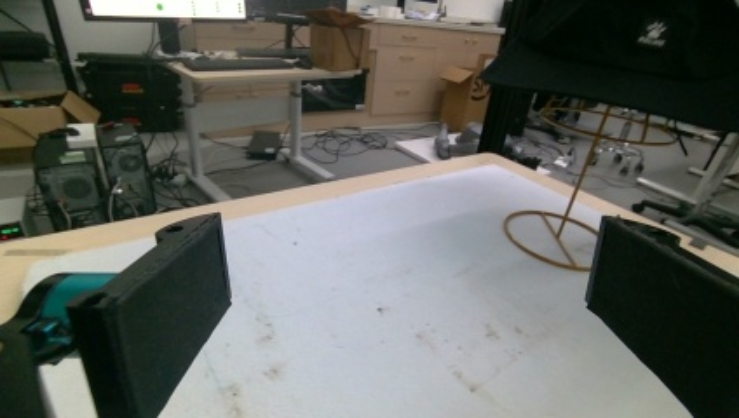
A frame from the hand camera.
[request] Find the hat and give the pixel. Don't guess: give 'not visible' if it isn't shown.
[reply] (628, 53)
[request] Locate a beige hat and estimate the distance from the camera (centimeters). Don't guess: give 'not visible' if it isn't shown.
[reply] not visible
